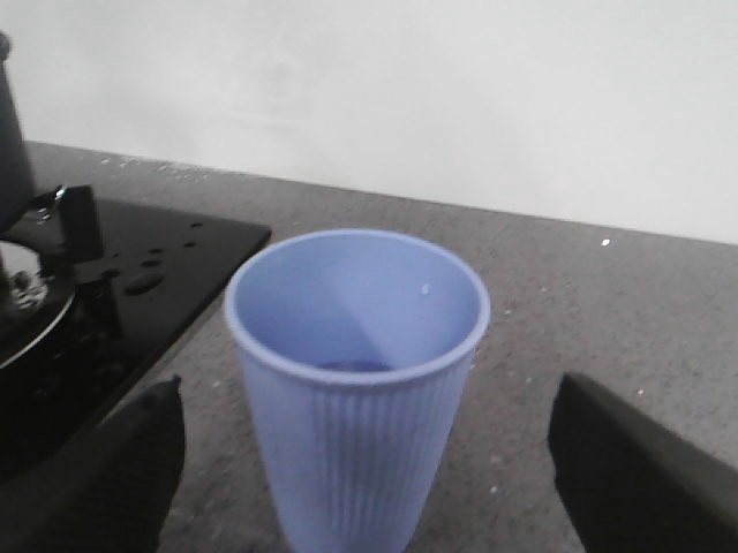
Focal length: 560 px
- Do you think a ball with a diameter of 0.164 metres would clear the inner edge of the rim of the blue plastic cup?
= No.
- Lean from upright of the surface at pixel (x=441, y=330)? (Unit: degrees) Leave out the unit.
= 15
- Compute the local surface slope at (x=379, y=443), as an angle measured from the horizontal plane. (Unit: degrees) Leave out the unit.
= 87
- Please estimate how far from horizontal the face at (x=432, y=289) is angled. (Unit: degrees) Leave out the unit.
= 64
